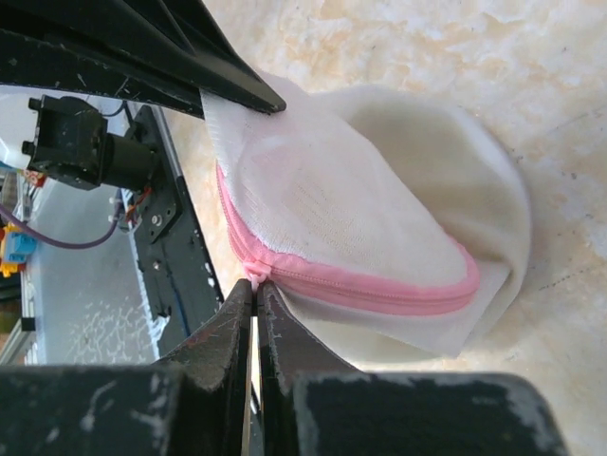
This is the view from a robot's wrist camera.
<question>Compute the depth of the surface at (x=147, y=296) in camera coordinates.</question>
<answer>Somewhere near 0.478 m.</answer>
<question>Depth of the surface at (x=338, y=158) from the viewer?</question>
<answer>I'd estimate 0.153 m.</answer>
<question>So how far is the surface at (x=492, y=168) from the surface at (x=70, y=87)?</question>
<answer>Around 0.211 m.</answer>
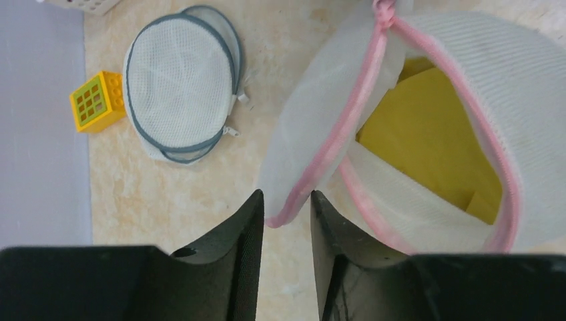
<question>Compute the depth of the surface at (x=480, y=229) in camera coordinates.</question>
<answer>Somewhere near 0.236 m.</answer>
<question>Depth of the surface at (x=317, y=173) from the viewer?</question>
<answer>I'd estimate 0.137 m.</answer>
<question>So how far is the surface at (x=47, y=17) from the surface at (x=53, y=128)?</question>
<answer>Around 0.180 m.</answer>
